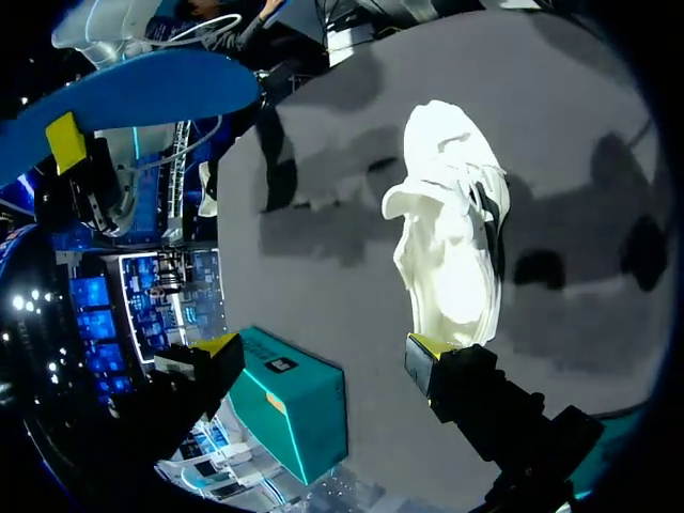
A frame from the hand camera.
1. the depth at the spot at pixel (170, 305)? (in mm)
Looks like 4473 mm.
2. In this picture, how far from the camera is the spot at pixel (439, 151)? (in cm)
Estimated at 19.3 cm.
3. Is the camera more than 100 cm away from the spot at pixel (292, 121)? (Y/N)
N
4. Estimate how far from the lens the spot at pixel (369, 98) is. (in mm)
Depth: 302 mm.
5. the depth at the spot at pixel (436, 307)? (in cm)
Depth: 19.2 cm.
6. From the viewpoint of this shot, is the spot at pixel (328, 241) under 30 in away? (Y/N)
Y
